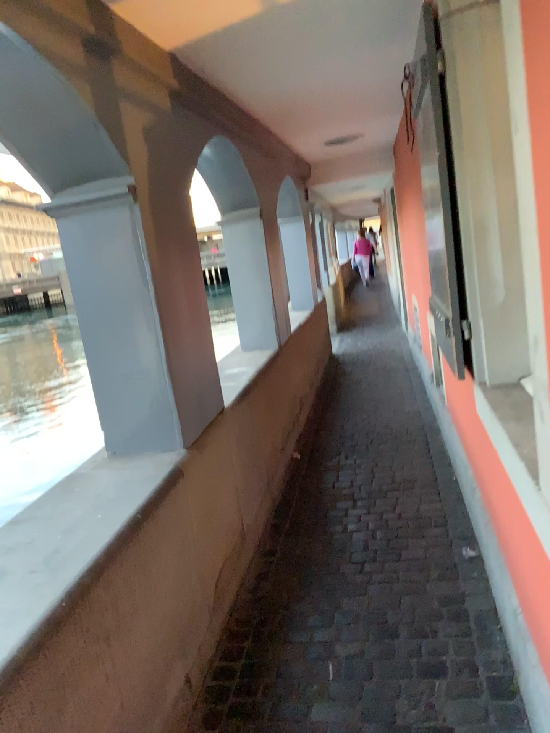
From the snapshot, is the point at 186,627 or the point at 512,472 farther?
the point at 186,627

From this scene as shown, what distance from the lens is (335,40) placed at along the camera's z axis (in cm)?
250

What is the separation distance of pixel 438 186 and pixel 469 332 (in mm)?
513

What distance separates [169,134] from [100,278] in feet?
2.03

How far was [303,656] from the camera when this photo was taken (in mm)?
2094

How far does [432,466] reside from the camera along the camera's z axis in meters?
3.61

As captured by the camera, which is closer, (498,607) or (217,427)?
(498,607)

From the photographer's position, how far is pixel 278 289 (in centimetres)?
452

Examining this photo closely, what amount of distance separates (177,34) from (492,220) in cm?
126

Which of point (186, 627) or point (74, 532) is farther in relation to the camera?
point (186, 627)

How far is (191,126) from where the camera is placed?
2.69 meters

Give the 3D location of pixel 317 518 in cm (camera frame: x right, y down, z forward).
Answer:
(23, 83, 318)

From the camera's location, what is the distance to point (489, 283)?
2.01 meters

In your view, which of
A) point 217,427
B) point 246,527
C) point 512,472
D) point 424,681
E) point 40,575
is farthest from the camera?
point 246,527

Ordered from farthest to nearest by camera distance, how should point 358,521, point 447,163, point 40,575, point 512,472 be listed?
point 358,521, point 447,163, point 512,472, point 40,575

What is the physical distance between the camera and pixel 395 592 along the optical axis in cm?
238

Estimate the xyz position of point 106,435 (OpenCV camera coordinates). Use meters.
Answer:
(-0.64, 0.29, 2.32)

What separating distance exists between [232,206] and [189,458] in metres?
2.10

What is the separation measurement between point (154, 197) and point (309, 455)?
7.81 ft

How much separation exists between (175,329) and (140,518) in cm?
79

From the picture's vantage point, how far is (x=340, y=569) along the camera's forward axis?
2613 millimetres

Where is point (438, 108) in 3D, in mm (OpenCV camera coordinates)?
(551, -835, 2039)

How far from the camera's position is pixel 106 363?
2.23 m
